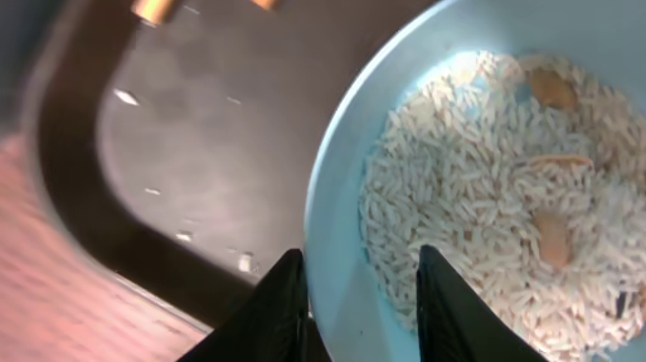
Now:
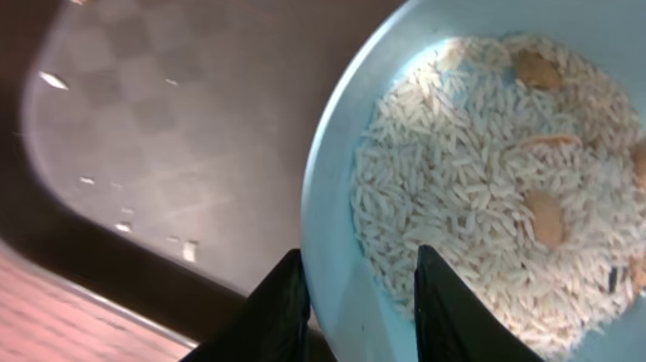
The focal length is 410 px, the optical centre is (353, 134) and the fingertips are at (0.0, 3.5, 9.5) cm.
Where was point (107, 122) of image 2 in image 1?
[174, 136]
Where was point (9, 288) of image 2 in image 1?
[80, 289]
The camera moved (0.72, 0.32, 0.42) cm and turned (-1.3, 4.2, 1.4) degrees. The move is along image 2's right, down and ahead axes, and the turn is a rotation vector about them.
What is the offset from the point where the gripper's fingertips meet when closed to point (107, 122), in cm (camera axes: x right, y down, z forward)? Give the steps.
Same point in image 1: (174, 136)
Lens distortion: small
With the camera's turn undone = (174, 136) rotated by (1.3, -4.2, -1.4) degrees = (137, 132)
Shift in x = 137 - 107 = 30 px
Pixels from centre = 137 - 353 = -216 px
Depth = (focal length · move right - pixels from centre · move ahead) / shift = (410 · 0.72 - (-216) · 0.42) / 30 = (295.2 - (-90.72)) / 30 = 385.92 / 30 = 12.9 cm
Right of the camera = (x - centre x) · depth / focal length = (107 - 353) · 12.9 / 410 = -7.7 cm
Down from the camera = (y - centre y) · depth / focal length = (122 - 134) · 12.9 / 410 = -0.4 cm
From the fingertips = (right, down, depth) - fingertips = (-7.7, -0.4, 12.9) - (0.0, 3.5, 9.5) = (-7.7, -3.9, 3.4) cm
Between the fingers? no
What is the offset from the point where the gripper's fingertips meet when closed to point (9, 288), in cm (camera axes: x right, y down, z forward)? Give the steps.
Same point in image 1: (80, 289)
Lens distortion: small
With the camera's turn undone = (80, 289) rotated by (1.3, -4.2, -1.4) degrees = (41, 294)
Shift in x = 41 - 9 = 32 px
Pixels from centre = 41 - 353 = -312 px
Depth = (focal length · move right - pixels from centre · move ahead) / shift = (410 · 0.72 - (-312) · 0.42) / 32 = (295.2 - (-131.04)) / 32 = 426.24 / 32 = 13.3 cm
Right of the camera ≈ -11.3 cm
Down from the camera ≈ 5.1 cm
From the fingertips = (right, down, depth) - fingertips = (-11.3, 5.1, 13.3) - (0.0, 3.5, 9.5) = (-11.3, 1.6, 3.8) cm
Between the fingers? no
